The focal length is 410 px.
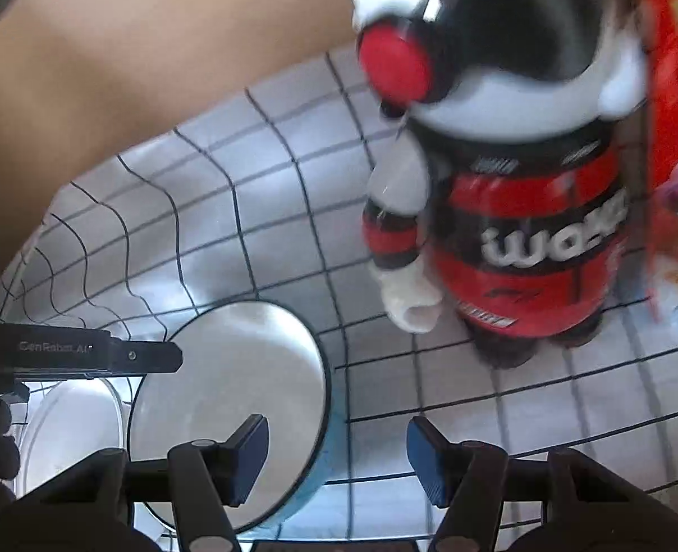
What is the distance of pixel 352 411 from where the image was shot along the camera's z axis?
0.847 feet

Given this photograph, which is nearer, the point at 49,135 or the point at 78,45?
the point at 78,45

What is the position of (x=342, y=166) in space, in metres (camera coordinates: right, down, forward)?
(0.002, -0.071, 0.264)

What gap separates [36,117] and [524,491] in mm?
312

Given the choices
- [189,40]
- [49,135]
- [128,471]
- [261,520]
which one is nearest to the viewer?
[128,471]

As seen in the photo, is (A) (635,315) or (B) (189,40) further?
(A) (635,315)

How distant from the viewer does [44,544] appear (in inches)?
1.66

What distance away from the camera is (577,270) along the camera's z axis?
0.147 metres

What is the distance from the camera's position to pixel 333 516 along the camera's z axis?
21.6cm

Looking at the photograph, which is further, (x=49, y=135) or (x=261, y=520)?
(x=49, y=135)

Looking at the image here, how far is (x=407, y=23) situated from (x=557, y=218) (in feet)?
0.280

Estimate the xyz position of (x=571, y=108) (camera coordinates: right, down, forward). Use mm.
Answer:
(66, -50, 100)

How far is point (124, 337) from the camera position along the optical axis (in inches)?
11.05

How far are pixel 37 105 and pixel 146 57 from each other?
0.282 ft

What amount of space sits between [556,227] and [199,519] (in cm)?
14.0

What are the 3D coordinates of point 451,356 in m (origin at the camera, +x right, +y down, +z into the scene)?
(0.073, 0.051, 0.259)

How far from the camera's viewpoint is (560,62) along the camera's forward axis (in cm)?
8.1

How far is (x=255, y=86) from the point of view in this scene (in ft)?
0.699

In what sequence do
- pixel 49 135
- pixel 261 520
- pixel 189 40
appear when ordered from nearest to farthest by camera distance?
pixel 261 520
pixel 189 40
pixel 49 135

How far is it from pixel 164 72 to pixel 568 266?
0.224m

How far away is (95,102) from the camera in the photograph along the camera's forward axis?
20.9cm

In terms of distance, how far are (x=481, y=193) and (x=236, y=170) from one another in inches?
6.66

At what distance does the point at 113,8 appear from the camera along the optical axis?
6.64 inches
